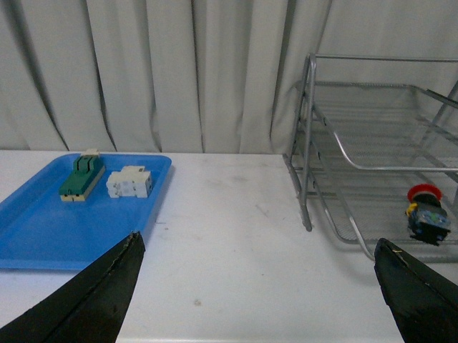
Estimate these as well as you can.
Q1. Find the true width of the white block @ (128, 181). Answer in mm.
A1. Around 85 mm, I'd say.

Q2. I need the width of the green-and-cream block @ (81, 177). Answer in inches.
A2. Maybe 2.2 in.

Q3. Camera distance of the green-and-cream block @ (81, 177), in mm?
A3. It's about 584 mm away.

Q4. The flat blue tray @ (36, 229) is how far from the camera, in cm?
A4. I'd estimate 49.6 cm.

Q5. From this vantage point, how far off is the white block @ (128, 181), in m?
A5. Approximately 0.561 m.

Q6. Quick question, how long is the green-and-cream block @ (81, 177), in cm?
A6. 12.0 cm or so.

